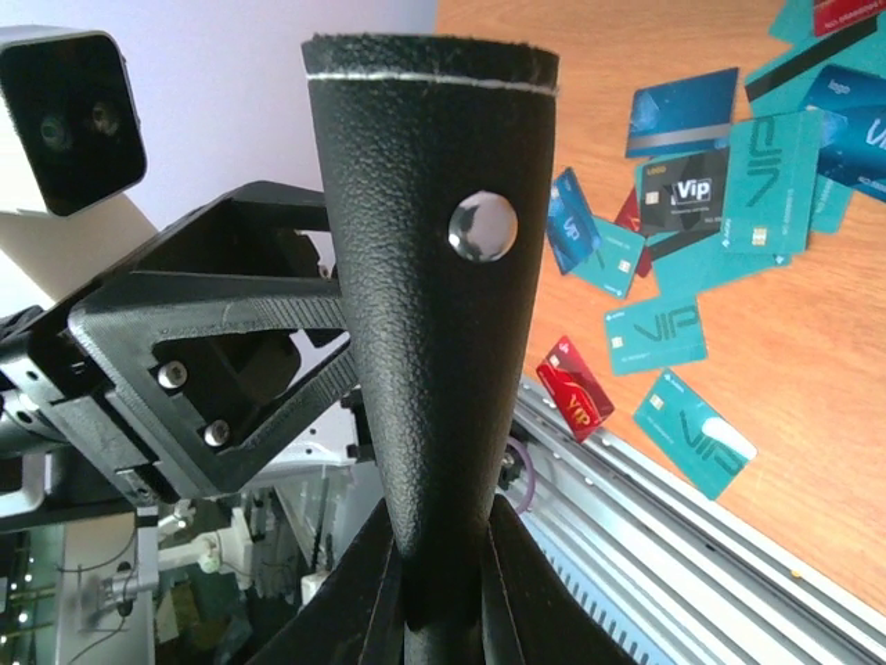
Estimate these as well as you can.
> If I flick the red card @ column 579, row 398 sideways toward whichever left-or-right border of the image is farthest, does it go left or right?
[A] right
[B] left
[B]
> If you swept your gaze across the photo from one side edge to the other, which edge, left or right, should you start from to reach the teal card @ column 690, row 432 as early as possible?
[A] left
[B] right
[B]
